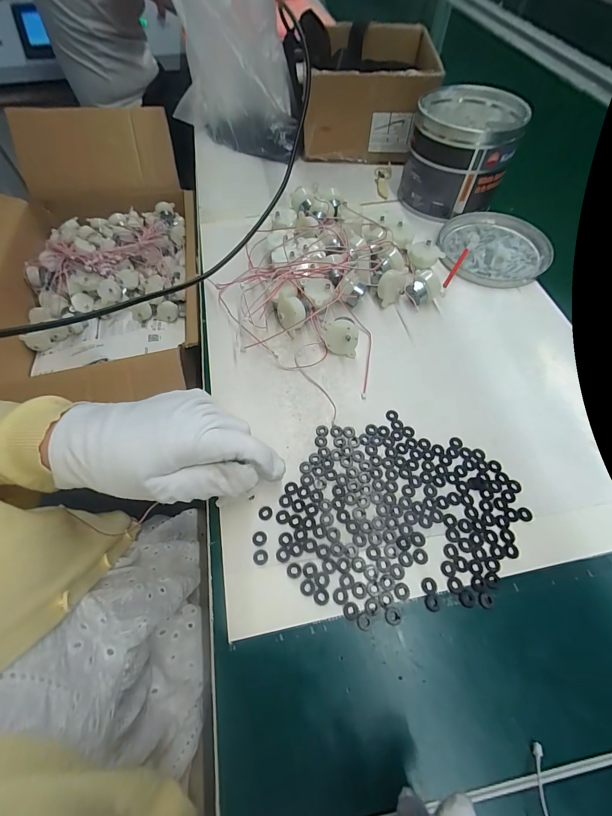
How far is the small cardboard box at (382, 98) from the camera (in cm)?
52.9
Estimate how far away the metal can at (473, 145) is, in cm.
43.6
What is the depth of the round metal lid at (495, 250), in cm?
41.6
